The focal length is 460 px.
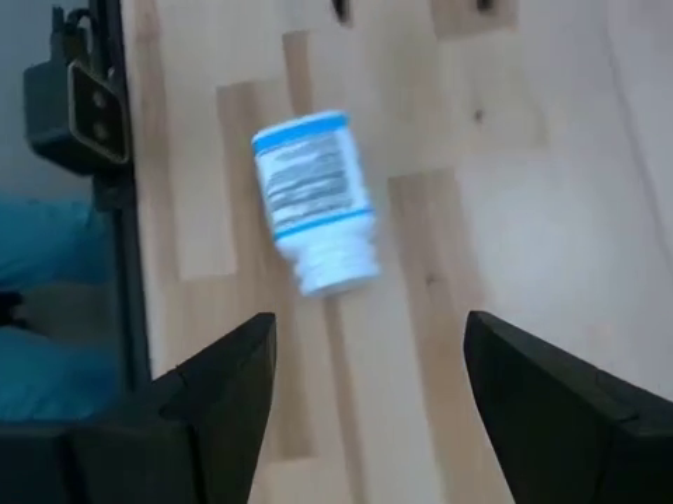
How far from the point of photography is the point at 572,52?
0.817ft

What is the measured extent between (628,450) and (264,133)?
196 mm

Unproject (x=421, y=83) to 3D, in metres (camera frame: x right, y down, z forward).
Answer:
(0.047, -0.095, 0.255)

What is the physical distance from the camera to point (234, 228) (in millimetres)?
250

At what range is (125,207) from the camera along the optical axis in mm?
259

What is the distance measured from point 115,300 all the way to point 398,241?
0.16 meters

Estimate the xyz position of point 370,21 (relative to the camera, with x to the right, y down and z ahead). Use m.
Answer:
(0.020, -0.135, 0.265)

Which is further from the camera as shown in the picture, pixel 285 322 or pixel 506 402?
pixel 285 322

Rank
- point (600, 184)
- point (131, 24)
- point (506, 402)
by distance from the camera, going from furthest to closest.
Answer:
1. point (131, 24)
2. point (600, 184)
3. point (506, 402)

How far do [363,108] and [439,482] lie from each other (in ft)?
0.65

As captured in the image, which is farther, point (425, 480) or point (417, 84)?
point (417, 84)

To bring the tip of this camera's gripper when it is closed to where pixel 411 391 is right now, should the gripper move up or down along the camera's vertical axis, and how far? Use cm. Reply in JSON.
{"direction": "down", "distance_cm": 5.0}

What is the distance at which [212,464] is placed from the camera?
0.06 metres

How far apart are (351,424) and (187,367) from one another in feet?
0.56

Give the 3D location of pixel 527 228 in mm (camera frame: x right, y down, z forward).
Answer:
(99, -12, 235)

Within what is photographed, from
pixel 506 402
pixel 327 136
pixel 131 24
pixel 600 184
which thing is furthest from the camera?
pixel 131 24

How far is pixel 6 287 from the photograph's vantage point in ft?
2.15

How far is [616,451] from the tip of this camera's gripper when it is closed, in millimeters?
58

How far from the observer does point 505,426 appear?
0.282 feet

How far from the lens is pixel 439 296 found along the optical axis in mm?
233

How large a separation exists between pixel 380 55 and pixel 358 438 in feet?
0.69

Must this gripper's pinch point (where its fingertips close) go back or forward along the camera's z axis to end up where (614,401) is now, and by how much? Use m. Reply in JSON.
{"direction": "back", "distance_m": 0.045}

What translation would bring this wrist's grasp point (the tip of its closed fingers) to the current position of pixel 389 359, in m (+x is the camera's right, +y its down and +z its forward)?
(0.017, 0.035, 0.121)

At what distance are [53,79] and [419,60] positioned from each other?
190 mm

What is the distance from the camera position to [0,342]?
0.62 metres

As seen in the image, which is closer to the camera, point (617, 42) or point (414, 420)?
point (414, 420)

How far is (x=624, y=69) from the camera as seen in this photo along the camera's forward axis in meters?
0.24
